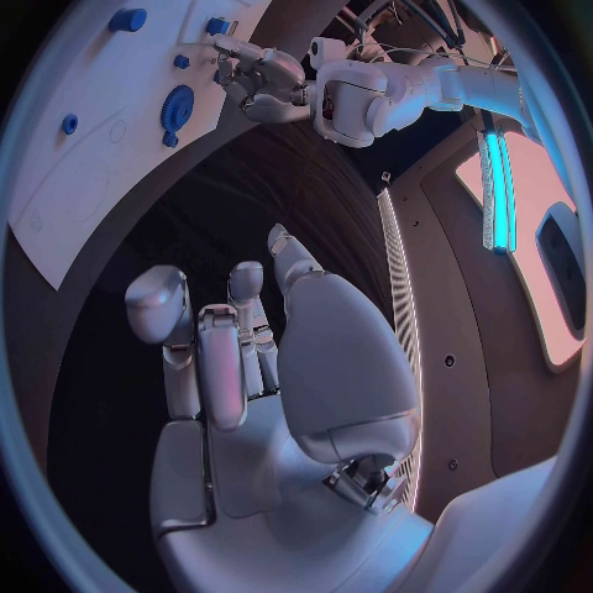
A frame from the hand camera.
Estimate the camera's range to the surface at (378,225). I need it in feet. 6.7
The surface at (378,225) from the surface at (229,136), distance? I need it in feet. 7.2
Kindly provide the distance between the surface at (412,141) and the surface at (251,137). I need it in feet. 9.1
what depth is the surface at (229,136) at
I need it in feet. 1.3
